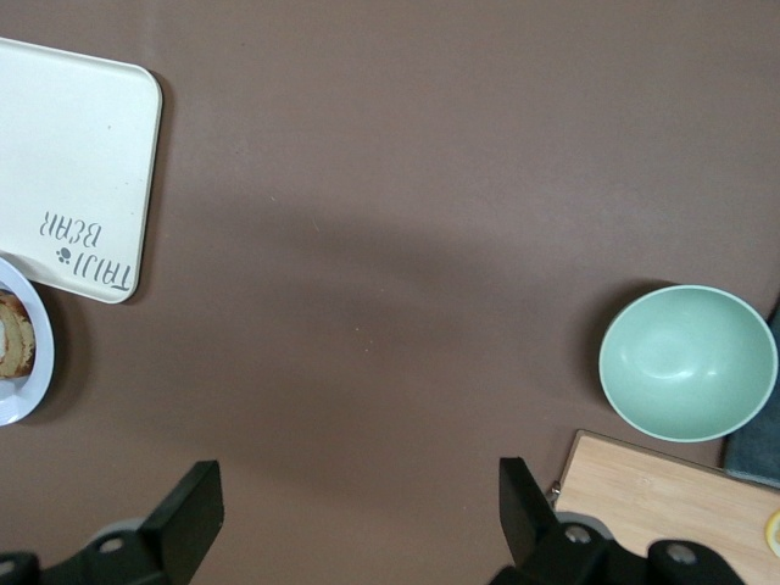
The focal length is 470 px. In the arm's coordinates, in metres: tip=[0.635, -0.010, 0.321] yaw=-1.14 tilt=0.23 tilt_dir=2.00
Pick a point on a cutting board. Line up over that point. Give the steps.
Cutting board: at (651, 496)
Going straight down, the gripper lands at: (451, 318)
Error right in the picture ≈ 0.191 m
Error up in the picture ≈ -0.167 m
Picture right, in the arm's axes = (cos(yaw), sin(yaw)) = (cos(-1.14), sin(-1.14)) = (0.418, -0.909)
Picture up, in the arm's axes = (-sin(yaw), cos(yaw)) = (0.909, 0.418)
Move = error right * picture right + error up * picture up = 0.191 * (0.418, -0.909) + (-0.167) * (0.909, 0.418) = (-0.072, -0.243) m
New position = tip + move = (0.635, -0.010) + (-0.072, -0.243) = (0.563, -0.253) m
Distance to move = sqrt((-0.072)^2 + (-0.243)^2) = 0.253 m
Lined up before the move (within 0.02 m)? 0.253 >= 0.02, so no
